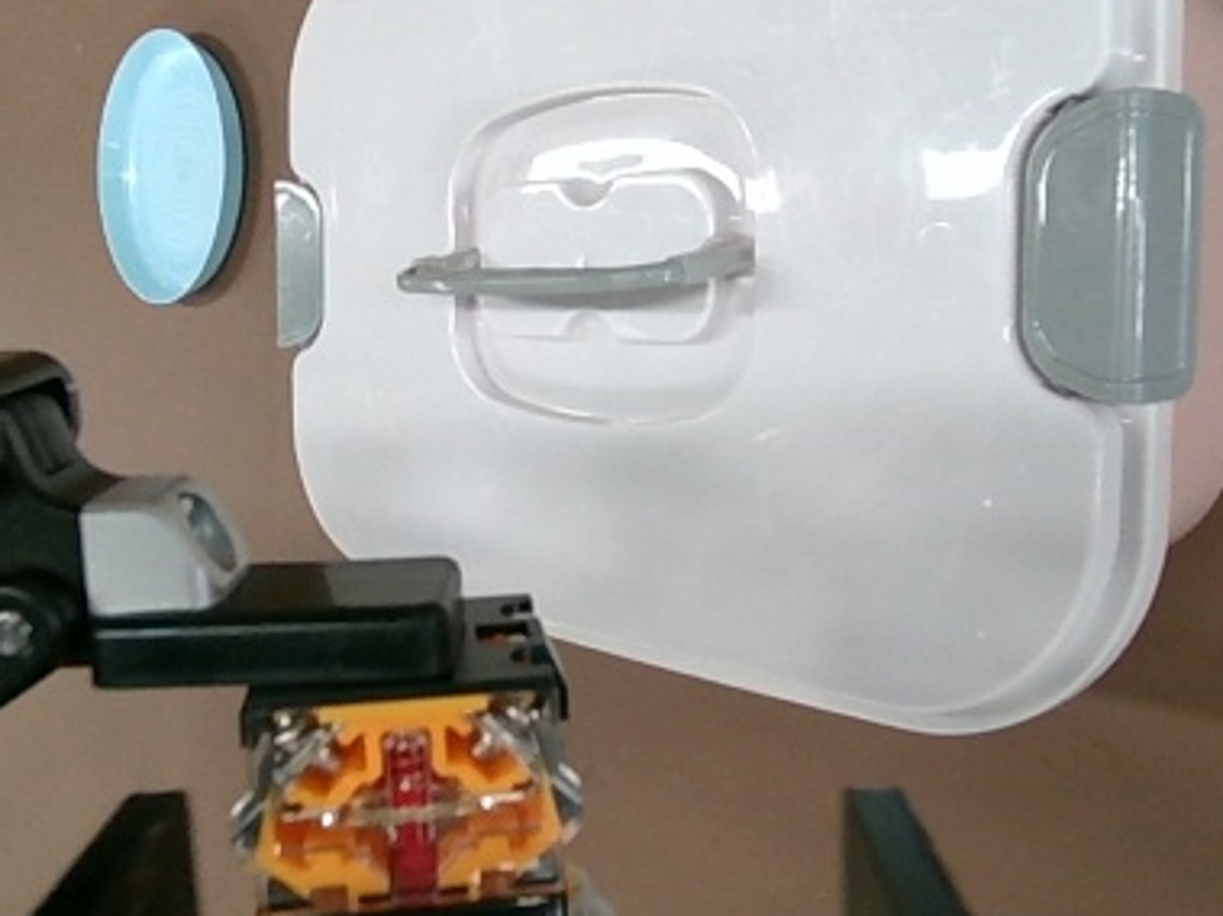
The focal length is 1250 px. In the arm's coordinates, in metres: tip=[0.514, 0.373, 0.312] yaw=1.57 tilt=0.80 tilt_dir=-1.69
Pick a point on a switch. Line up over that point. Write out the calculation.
Switch: at (401, 804)
Going straight down, the gripper lands at: (516, 823)
Error right in the image ~ -0.012 m
Error up in the image ~ 0.003 m
Image right, in the arm's axes = (cos(yaw), sin(yaw)) = (cos(1.57), sin(1.57)) = (0.001, 1.000)
Image up, in the arm's axes = (-sin(yaw), cos(yaw)) = (-1.000, 0.001)
Move = error right * image right + error up * image up = -0.012 * (0.001, 1.000) + 0.003 * (-1.000, 0.001) = (-0.003, -0.012) m
New position = tip + move = (0.514, 0.373) + (-0.003, -0.012) = (0.511, 0.361) m
Length of the move = sqrt((-0.003)**2 + (-0.012)**2) = 0.012 m
Lined up before moving (within 0.02 m)? 0.012 < 0.02, so yes
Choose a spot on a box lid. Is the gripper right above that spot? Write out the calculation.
Box lid: at (850, 79)
Going straight down, the gripper lands at: (516, 823)
Error right in the image ~ -0.052 m (measured parallel to the ground, though from here the point appears right of the landing spot)
Error up in the image ~ 0.125 m
Image right, in the arm's axes = (cos(yaw), sin(yaw)) = (cos(1.57), sin(1.57)) = (0.001, 1.000)
Image up, in the arm's axes = (-sin(yaw), cos(yaw)) = (-1.000, 0.001)
Move = error right * image right + error up * image up = -0.052 * (0.001, 1.000) + 0.125 * (-1.000, 0.001) = (-0.125, -0.052) m
New position = tip + move = (0.514, 0.373) + (-0.125, -0.052) = (0.389, 0.321) m
Length of the move = sqrt((-0.125)**2 + (-0.052)**2) = 0.135 m
Lined up (within 0.02 m)? 0.135 >= 0.02, so no
